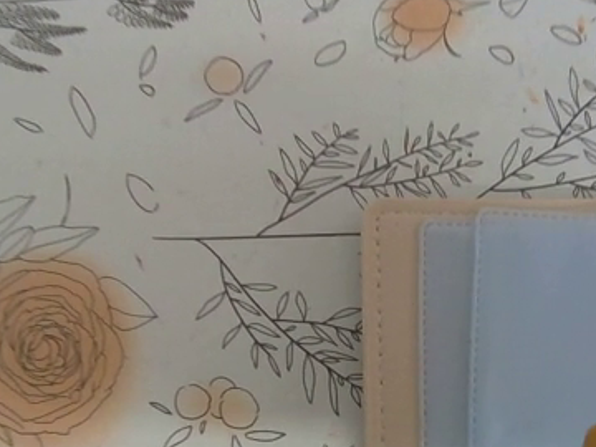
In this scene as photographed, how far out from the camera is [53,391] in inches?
5.84

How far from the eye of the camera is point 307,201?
15.3 cm

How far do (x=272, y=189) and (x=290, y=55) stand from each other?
33mm

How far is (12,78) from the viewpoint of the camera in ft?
0.506

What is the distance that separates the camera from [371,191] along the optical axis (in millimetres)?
153

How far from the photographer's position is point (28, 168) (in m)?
0.153

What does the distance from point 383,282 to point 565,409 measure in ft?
0.160

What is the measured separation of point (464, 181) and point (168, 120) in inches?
2.79

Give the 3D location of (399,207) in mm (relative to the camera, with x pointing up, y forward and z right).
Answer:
(4, 153, 23)

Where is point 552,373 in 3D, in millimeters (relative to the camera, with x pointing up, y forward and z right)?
(-33, 150, 57)

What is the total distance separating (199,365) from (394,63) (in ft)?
0.276

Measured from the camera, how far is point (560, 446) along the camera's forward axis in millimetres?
149

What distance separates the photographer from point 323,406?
0.149 metres

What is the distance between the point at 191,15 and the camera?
15.6 cm

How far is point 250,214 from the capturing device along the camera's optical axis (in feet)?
0.500

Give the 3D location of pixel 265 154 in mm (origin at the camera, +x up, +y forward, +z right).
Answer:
(16, 154, -8)

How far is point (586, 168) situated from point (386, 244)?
4.9 cm

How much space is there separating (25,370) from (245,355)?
52mm
